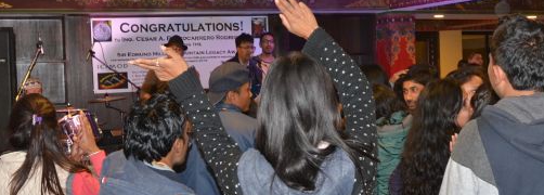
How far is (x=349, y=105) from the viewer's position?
1876 millimetres

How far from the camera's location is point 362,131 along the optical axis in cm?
185

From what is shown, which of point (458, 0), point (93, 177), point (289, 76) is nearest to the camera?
point (289, 76)

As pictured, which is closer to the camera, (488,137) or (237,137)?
(488,137)

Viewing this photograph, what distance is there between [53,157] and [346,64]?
1.30 metres

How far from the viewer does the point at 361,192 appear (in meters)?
1.81

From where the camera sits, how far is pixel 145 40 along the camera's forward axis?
10.0m

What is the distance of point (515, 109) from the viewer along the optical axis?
73.5 inches

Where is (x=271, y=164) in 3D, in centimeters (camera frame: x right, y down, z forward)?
(0, 16, 173)

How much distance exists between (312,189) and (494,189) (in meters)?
0.52

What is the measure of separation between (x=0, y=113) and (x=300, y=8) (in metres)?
4.17

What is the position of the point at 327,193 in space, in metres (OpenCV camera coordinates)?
(0.13, 0.22, 1.70)

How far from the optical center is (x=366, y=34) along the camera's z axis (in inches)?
443

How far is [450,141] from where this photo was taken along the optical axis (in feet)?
9.04

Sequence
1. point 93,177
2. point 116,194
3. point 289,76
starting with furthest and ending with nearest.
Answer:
point 93,177
point 116,194
point 289,76

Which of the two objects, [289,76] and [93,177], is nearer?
[289,76]

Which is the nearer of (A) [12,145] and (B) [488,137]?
(B) [488,137]

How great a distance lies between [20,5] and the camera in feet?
30.6

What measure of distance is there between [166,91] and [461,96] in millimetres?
1135

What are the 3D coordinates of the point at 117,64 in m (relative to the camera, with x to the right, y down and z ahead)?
(-2.05, -0.44, 10.03)

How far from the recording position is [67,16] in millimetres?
9803

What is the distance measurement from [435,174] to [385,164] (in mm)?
624

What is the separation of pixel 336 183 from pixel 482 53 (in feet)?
51.2
